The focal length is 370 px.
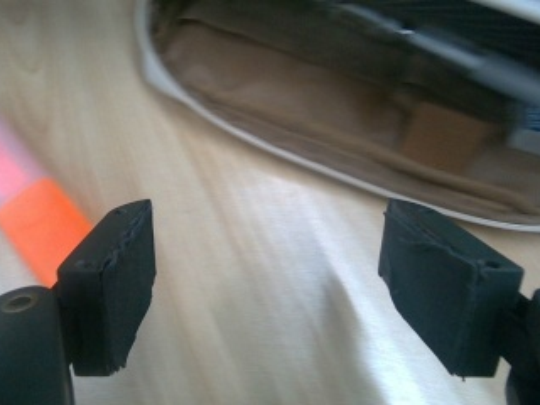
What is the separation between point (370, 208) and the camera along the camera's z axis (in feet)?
0.48

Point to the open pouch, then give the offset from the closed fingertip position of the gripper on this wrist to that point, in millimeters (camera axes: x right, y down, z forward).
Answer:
[319,93], offset (23, -54, 51)

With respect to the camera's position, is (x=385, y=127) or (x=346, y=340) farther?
(x=385, y=127)

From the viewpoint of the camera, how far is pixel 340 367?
0.399 ft

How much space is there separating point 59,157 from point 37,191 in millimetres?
29

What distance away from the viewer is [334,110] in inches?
6.31

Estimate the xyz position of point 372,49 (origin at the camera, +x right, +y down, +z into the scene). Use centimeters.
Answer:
(4.7, -7.0, 17.3)

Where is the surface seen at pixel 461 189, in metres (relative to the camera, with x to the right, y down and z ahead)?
(0.072, -0.005, 0.145)

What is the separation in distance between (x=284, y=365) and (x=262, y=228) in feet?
0.16

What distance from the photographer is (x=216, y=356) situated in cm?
12.1

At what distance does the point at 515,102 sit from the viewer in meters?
0.16

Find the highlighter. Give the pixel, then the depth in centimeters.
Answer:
[7, 184], 12.8 centimeters

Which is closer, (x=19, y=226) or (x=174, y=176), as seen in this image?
(x=19, y=226)

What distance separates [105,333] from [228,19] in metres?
0.16

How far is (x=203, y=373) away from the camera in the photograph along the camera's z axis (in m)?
0.12

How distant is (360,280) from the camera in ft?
0.44

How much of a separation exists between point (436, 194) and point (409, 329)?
52 mm

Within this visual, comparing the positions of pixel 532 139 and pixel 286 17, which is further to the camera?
pixel 286 17

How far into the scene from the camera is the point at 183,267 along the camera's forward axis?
0.438 ft
